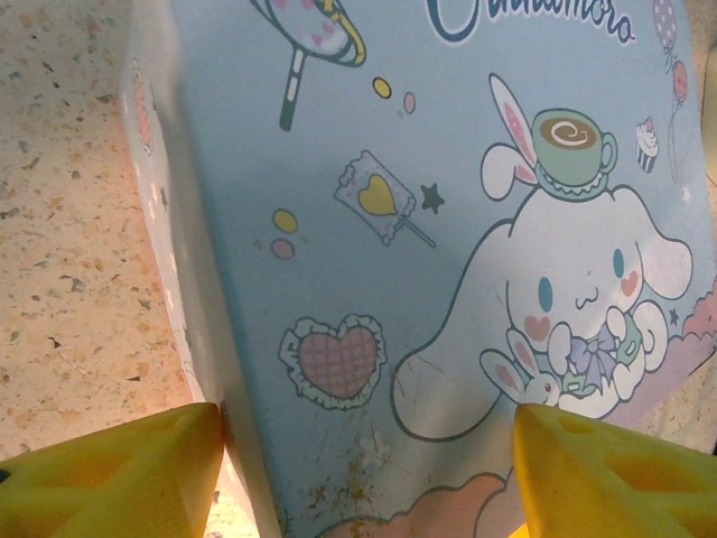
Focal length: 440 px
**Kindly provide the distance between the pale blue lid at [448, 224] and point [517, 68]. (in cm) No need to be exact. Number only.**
4

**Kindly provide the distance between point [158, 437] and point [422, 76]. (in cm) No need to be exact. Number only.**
8

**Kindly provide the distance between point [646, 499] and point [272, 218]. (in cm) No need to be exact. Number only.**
6

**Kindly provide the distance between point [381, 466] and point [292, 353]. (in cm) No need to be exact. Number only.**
3

